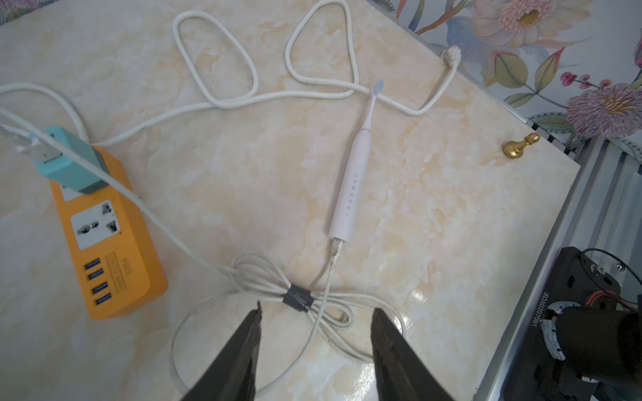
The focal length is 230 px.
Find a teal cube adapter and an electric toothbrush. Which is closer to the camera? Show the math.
Teal cube adapter: pixel (59, 169), depth ≈ 17.8 cm
Electric toothbrush: pixel (342, 226), depth ≈ 24.4 cm
Compare the depths: 17.8 < 24.4
Closer: teal cube adapter
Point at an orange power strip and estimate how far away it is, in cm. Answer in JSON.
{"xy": [114, 256], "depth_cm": 20.2}
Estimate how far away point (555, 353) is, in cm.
22.7
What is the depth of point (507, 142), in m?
0.334
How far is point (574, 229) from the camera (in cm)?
30.1
